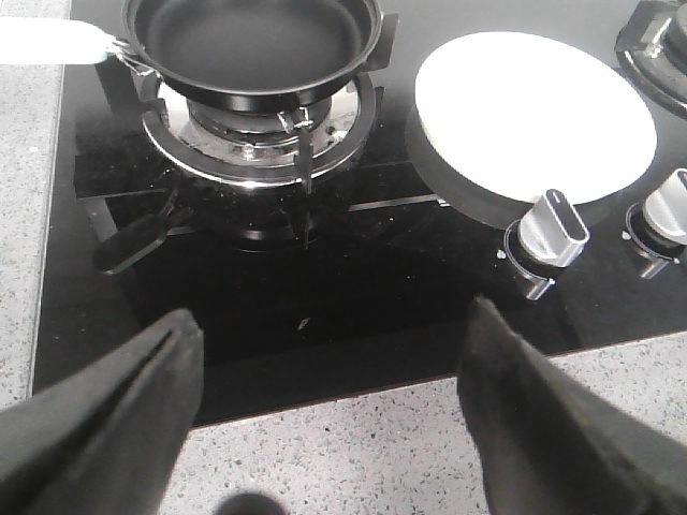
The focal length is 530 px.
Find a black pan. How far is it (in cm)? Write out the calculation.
Pixel: (249, 56)
Edge pixels: (139, 56), (369, 56)
Size in the image = 369 - 139 = 230 px
Actual size ~ 13.6 cm
Depth = focal length * actual size / size in the image = 530 * 13.6 / 230 = 31.3 cm
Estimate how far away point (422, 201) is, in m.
0.377
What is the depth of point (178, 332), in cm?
9.7
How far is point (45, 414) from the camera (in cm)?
6.9
